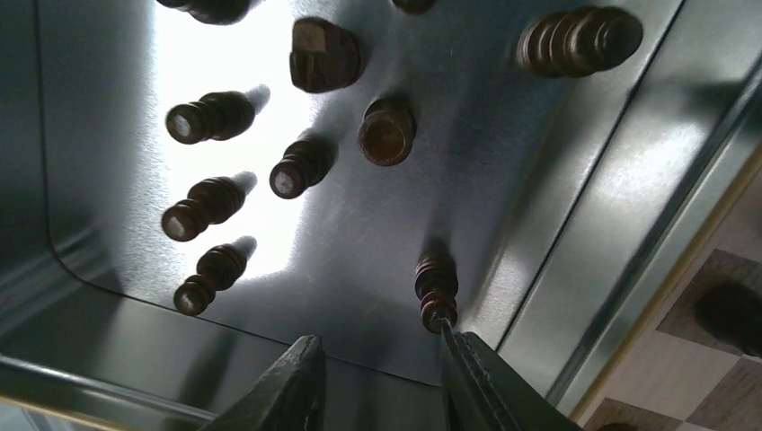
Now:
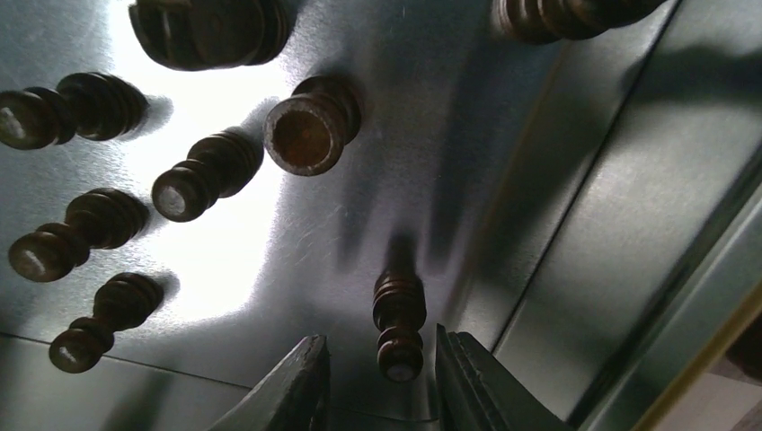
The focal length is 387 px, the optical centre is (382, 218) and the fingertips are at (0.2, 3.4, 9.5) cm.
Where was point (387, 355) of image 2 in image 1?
[429, 311]
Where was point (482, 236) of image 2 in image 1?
[505, 225]
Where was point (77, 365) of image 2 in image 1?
[192, 310]
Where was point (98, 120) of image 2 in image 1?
[226, 126]
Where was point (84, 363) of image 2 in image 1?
[196, 309]
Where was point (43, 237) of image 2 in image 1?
[183, 208]
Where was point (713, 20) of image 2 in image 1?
[682, 60]
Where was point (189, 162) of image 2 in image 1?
[292, 156]
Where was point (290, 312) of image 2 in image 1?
[346, 283]
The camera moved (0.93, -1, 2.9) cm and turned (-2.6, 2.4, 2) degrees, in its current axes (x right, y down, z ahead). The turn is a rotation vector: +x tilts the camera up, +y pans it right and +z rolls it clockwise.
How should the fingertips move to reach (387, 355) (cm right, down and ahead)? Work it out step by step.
Same point in image 1: (429, 311)
Lens distortion: small
Without the rotation = (429, 311) rotated by (2.6, -2.4, -2) degrees = (415, 291)
Parallax in y = 291 - 355 = -64 px
Pixels from centre = 291 - 218 = 73 px
Depth = (focal length * move down - pixels from centre * move ahead) / parallax = (387 * (-1) - 73 * 2.9) / (-64) = (-387 - 211.7) / (-64) = -598.7 / (-64) = 9.4 cm
Right of the camera = (x - centre x) * depth / focal length = (387 - 382) * 9.4 / 387 = 0.1 cm
Down from the camera = (y - centre y) * depth / focal length = (355 - 218) * 9.4 / 387 = 3.3 cm
Offset = (right, down, depth) - fingertips = (0.1, 3.3, 9.4) - (0.2, 3.4, 9.5) = (-0.1, -0.1, -0.1) cm
Between the fingers? yes
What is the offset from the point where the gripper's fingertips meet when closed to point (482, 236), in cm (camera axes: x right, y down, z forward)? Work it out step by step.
Same point in image 1: (505, 225)
Lens distortion: small
Without the rotation = (505, 225) rotated by (2.6, -2.4, -2) degrees = (487, 203)
Parallax in y = 203 - 236 = -33 px
Pixels from centre = 203 - 218 = -15 px
Depth = (focal length * move down - pixels from centre * move ahead) / parallax = (387 * (-1) - (-15) * 2.9) / (-33) = (-387 - (-43.5)) / (-33) = -343.5 / (-33) = 10.4 cm
Right of the camera = (x - centre x) * depth / focal length = (482 - 382) * 10.4 / 387 = 2.7 cm
Down from the camera = (y - centre y) * depth / focal length = (236 - 218) * 10.4 / 387 = 0.5 cm
Offset = (right, down, depth) - fingertips = (2.7, 0.5, 10.4) - (0.2, 3.4, 9.5) = (2.5, -2.9, 0.9) cm
Between the fingers? no
